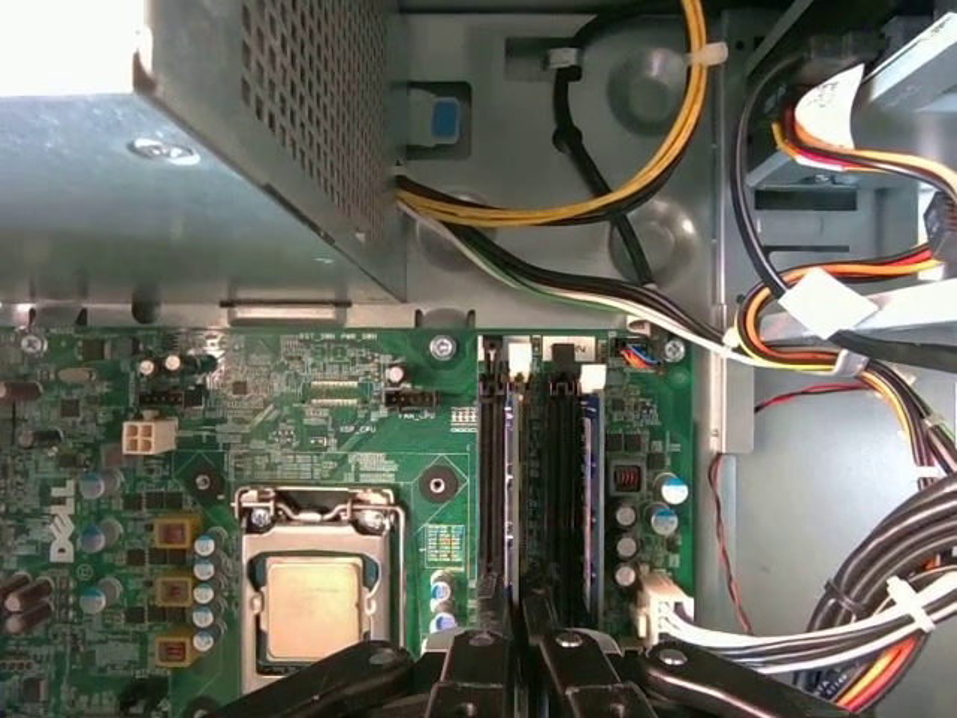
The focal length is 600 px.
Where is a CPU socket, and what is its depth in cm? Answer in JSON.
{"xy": [323, 591], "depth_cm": 18.2}
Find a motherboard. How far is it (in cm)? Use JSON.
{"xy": [234, 504], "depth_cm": 18.5}
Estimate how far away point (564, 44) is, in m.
0.198
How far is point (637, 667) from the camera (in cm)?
9.4
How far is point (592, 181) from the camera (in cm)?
19.5
